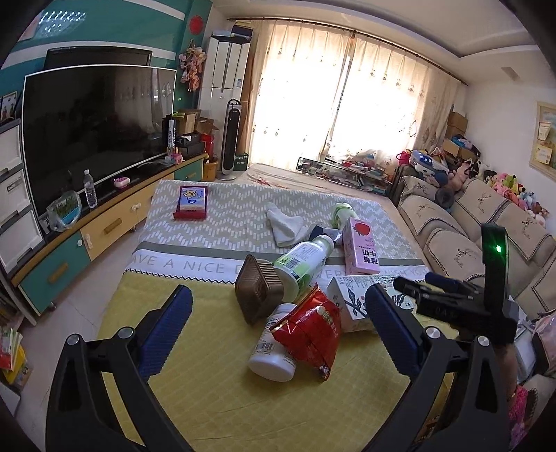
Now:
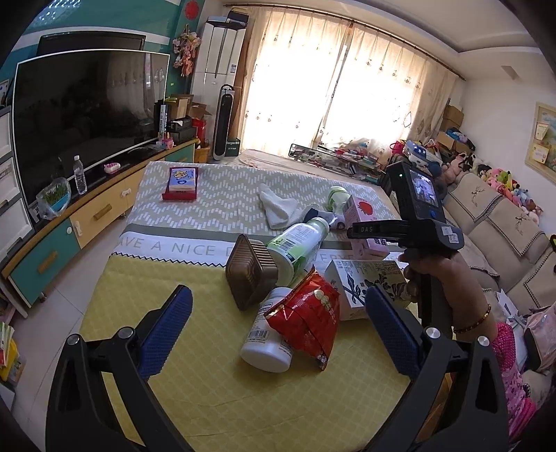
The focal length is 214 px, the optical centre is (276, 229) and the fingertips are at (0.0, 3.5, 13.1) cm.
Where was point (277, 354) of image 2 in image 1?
[281, 364]
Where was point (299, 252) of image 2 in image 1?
[303, 270]
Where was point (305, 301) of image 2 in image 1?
[308, 317]
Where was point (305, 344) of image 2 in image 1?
[308, 355]
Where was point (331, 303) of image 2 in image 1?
[332, 318]
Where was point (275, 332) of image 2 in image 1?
[279, 344]
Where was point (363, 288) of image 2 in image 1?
[363, 301]
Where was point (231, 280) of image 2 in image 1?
[240, 296]
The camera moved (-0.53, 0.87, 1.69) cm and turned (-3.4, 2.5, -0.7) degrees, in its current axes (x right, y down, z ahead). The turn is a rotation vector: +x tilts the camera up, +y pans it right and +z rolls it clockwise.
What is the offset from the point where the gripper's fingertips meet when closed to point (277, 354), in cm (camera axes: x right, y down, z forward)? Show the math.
Same point in image 1: (281, 364)
Lens distortion: too large to triangulate
Estimated depth ≈ 15.8 cm
Right of the camera ≈ 0.1 cm
Down from the camera ≈ 10.5 cm
Offset = (right, down, depth) - fingertips = (0.1, 10.5, 15.8) - (0.0, 3.5, 13.1) = (0.1, 7.0, 2.7) cm
Between the fingers? no
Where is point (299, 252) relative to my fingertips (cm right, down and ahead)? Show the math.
Same point in image 1: (303, 270)
Lens distortion: small
Corrected for the turn = (303, 270) rotated by (3.4, -2.5, 0.7) degrees = (293, 257)
Shift in x = 293 - 299 = -6 px, too small to triangulate
Estimated depth ≈ 25.3 cm
Right of the camera = (x - centre x) × depth / focal length = (299 - 276) × 25.3 / 214 = 2.7 cm
Down from the camera = (y - centre y) × depth / focal length = (252 - 229) × 25.3 / 214 = 2.7 cm
Offset = (right, down, depth) - fingertips = (2.7, 2.7, 25.3) - (0.0, 3.5, 13.1) = (2.7, -0.8, 12.2) cm
Between the fingers? no
